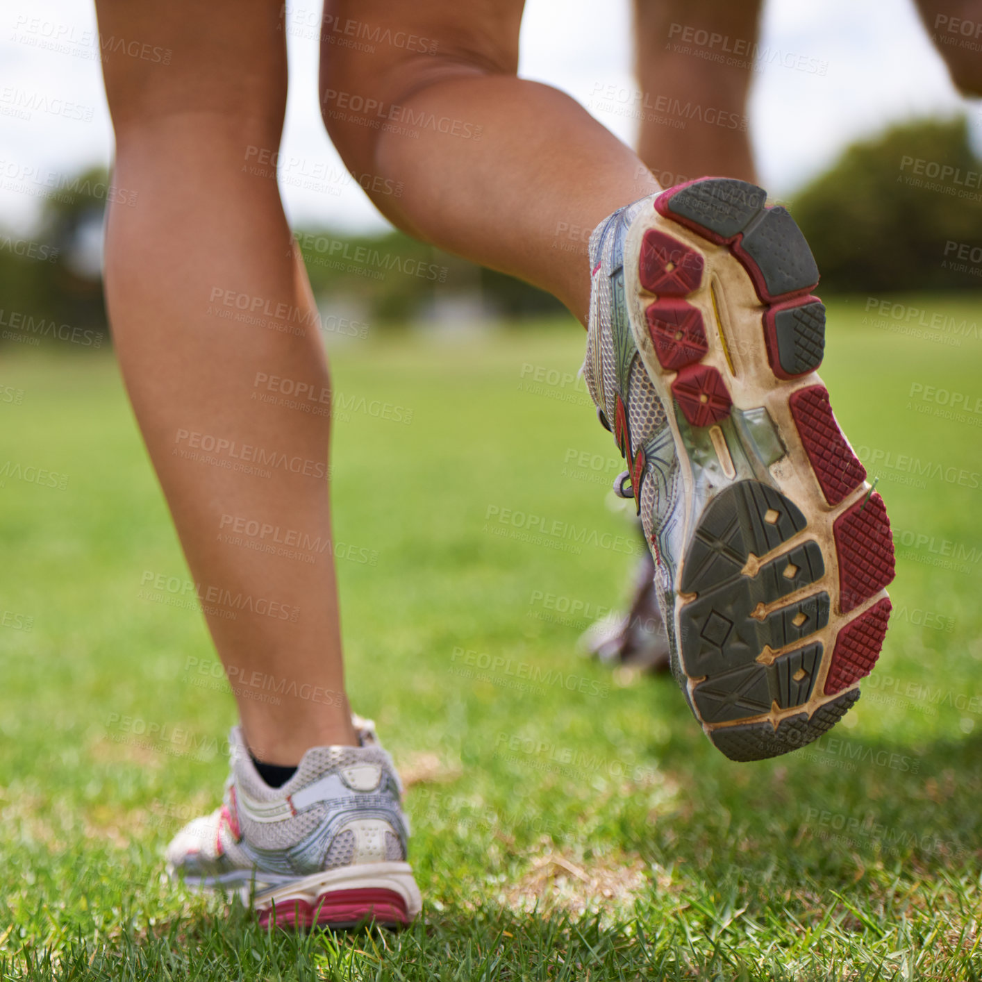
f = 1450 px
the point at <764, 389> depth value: 66 cm
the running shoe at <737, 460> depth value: 66 cm
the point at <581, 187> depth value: 70 cm
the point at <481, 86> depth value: 76 cm
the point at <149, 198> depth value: 78 cm
